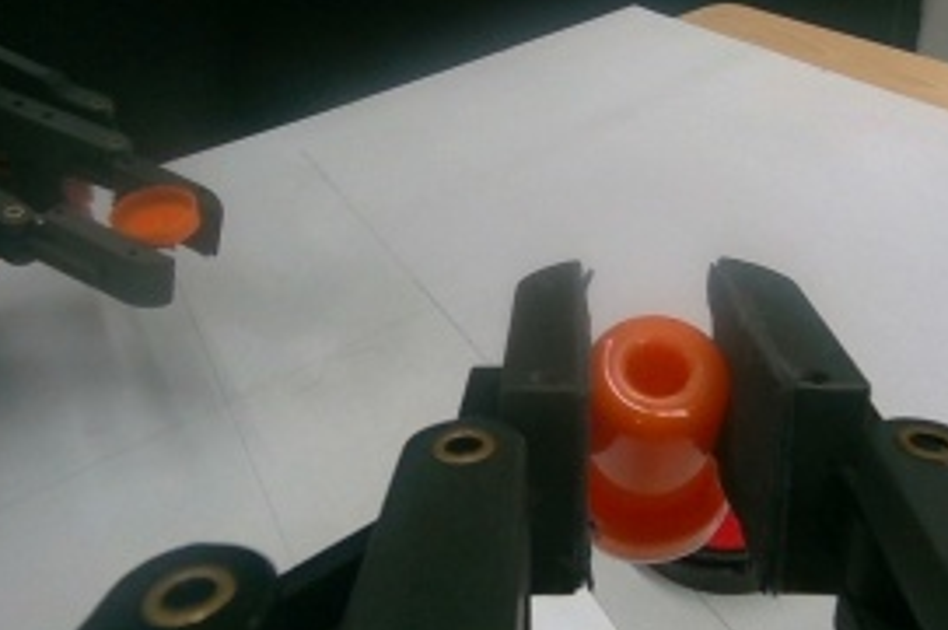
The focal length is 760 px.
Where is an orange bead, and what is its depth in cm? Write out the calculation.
Position in the image: (659, 369)
Edges: (657, 316), (657, 561)
Apparent size = 561 - 316 = 245 px
Real size ≈ 3.2 cm
Distance = focal length × real size / apparent size = 760 × 3.2 / 245 = 9.9 cm
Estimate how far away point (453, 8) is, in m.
0.658
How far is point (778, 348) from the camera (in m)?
0.081
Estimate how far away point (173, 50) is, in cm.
52.0
